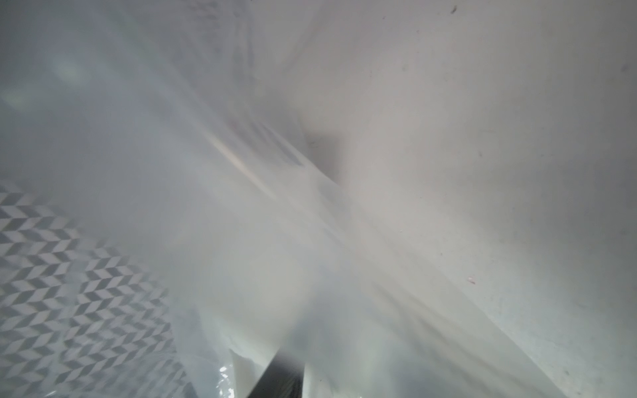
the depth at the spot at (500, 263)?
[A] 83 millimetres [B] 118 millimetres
[B]
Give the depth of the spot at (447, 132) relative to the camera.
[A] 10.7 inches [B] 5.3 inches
[B]
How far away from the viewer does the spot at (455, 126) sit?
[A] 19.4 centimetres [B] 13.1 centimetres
[B]
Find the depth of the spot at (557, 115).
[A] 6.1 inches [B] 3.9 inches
[B]
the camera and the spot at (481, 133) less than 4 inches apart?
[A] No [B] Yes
[A]
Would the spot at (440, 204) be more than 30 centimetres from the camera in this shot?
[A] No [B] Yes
[A]
